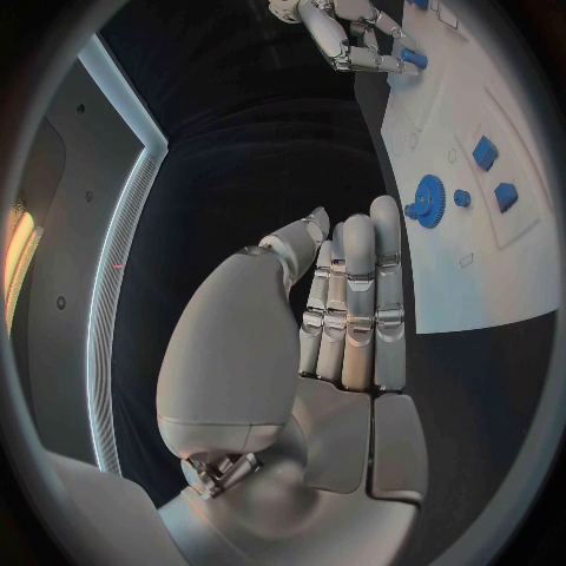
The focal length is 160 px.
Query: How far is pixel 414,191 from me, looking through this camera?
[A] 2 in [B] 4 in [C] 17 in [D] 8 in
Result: D
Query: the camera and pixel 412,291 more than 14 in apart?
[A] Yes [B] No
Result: B
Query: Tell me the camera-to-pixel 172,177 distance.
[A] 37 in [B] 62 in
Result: A
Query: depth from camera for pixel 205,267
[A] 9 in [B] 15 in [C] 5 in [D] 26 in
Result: D
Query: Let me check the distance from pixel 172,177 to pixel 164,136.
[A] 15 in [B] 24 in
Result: B
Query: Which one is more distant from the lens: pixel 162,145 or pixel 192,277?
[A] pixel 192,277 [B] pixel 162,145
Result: B
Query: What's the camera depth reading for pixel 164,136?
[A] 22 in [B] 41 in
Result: B
